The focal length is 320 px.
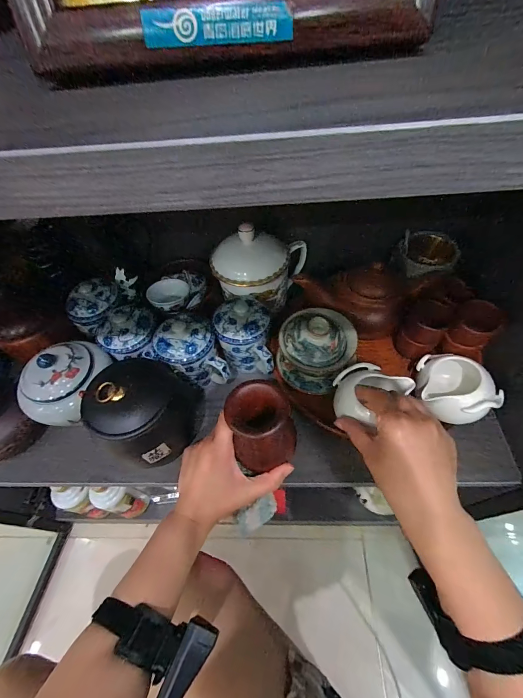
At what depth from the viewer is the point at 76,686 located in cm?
25.1

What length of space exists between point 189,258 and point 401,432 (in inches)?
16.81

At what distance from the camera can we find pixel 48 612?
0.709m

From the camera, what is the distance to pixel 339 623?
67.4 centimetres

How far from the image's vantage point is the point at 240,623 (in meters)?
0.402

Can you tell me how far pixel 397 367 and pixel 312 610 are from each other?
0.591 metres

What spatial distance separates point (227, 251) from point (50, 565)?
81.5cm

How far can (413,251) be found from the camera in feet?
1.561

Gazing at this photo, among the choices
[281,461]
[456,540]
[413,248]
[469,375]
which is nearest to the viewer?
[456,540]

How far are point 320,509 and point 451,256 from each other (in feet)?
1.823

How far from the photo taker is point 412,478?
273 mm

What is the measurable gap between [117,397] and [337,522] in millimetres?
553

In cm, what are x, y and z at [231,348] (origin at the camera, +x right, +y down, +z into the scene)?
(-4.1, 0.0, 43.3)

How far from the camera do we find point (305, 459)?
1.350ft

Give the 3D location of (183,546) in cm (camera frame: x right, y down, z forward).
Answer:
(-8.2, 20.7, 33.2)

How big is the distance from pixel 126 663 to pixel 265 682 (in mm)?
190

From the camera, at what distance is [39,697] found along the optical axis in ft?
0.805

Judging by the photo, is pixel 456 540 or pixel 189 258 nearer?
pixel 456 540

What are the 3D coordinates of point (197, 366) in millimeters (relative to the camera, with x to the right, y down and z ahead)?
(-85, 23, 423)

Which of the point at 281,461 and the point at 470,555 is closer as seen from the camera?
the point at 470,555

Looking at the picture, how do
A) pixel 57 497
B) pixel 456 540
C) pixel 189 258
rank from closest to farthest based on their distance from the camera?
pixel 456 540 → pixel 189 258 → pixel 57 497

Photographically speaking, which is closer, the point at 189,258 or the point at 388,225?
the point at 388,225

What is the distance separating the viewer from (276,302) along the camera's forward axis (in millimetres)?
488
